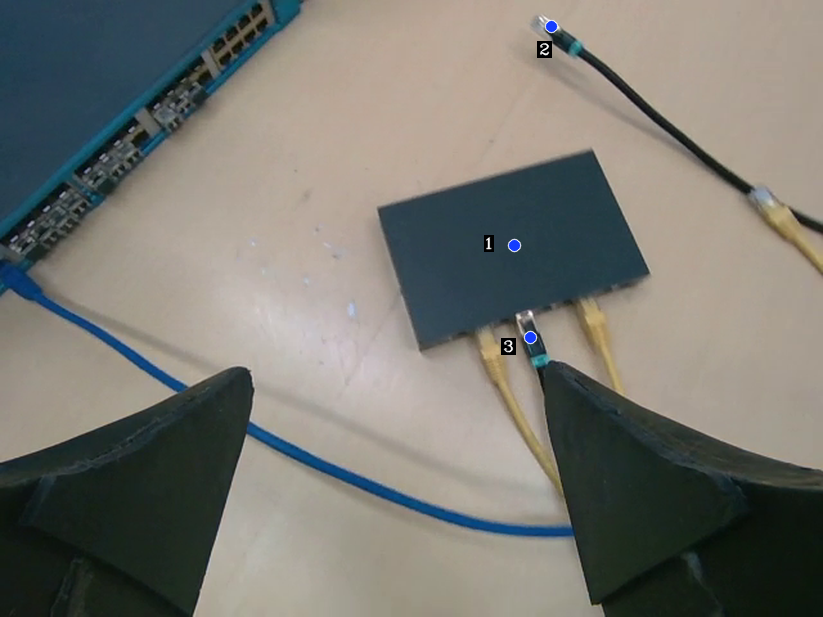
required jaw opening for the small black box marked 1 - 4 inches
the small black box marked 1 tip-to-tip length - 6 inches
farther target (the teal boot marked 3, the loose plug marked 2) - The loose plug
